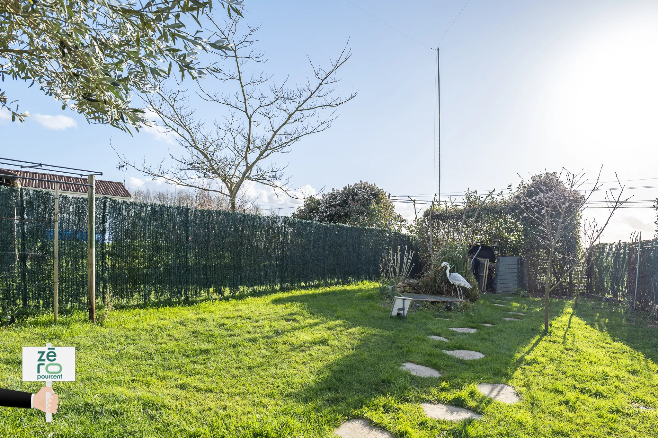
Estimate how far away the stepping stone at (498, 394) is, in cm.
312.9
